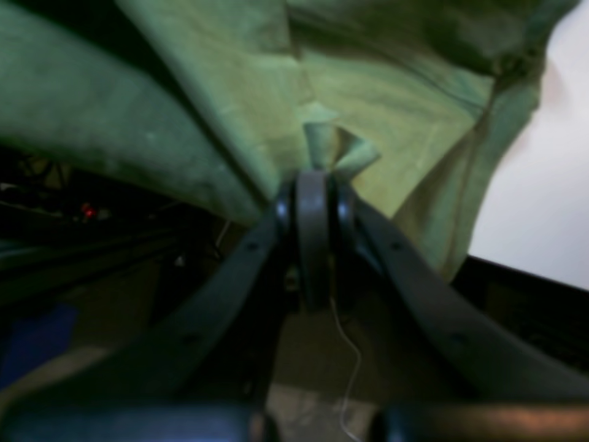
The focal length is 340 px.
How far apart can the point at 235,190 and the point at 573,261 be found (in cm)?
22.7

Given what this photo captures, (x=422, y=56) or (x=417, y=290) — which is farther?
(x=422, y=56)

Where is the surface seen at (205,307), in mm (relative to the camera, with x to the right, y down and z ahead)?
(-17, 16, 65)

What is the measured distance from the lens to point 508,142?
7.95 inches

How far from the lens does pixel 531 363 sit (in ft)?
0.159

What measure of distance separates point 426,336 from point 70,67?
23.0 cm

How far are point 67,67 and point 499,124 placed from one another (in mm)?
257

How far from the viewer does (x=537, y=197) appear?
20.6 centimetres

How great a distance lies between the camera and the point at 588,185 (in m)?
0.208

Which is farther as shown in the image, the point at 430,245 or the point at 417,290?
the point at 430,245

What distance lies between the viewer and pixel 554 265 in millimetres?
207

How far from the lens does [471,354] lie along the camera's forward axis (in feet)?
0.165

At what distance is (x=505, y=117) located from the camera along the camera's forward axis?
0.668ft

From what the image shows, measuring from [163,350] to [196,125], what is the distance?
0.553ft

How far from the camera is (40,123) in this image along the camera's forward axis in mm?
197

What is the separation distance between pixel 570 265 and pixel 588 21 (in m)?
0.168

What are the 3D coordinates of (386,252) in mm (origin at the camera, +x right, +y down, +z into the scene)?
(22, 7, 77)

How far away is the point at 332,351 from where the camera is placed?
978 millimetres

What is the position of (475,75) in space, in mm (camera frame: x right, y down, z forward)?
(113, -91, 199)

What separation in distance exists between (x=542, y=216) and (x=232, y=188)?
0.200 m
